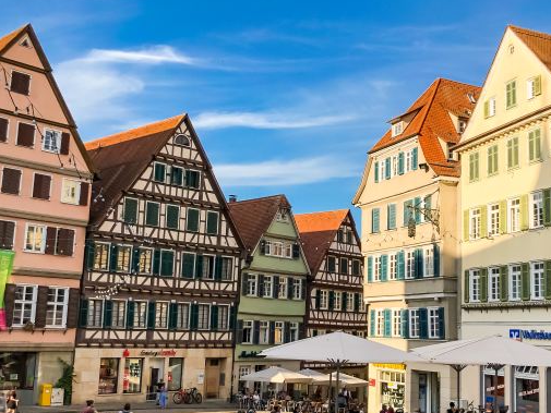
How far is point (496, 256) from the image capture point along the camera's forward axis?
100.0 ft

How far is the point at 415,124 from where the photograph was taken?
37028 mm

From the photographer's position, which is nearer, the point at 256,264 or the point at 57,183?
the point at 57,183

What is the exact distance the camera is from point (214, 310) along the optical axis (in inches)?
1766

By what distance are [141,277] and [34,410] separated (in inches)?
362

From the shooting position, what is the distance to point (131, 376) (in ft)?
135

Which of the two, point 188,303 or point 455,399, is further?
point 188,303

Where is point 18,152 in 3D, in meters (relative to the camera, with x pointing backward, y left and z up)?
(-36.79, 12.05, 2.56)

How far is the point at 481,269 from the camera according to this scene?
103ft

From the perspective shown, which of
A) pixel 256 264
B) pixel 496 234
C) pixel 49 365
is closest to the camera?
pixel 496 234

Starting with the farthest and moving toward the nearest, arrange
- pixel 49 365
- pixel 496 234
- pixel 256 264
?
pixel 256 264, pixel 49 365, pixel 496 234

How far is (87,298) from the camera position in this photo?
39181 millimetres

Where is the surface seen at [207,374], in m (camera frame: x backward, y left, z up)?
(-44.80, 3.90, -9.72)

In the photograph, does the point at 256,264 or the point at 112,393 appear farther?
the point at 256,264

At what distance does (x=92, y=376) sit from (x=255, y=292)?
1245 centimetres

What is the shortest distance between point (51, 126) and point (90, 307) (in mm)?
9193

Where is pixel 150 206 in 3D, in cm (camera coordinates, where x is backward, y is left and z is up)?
(-4218, 679, 0)

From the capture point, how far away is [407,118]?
38.3 m

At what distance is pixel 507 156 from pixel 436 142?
605 centimetres

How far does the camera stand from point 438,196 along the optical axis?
112 ft

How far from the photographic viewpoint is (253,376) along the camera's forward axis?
106 feet

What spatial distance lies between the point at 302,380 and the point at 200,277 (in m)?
12.9

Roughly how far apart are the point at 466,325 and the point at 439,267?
9.77ft
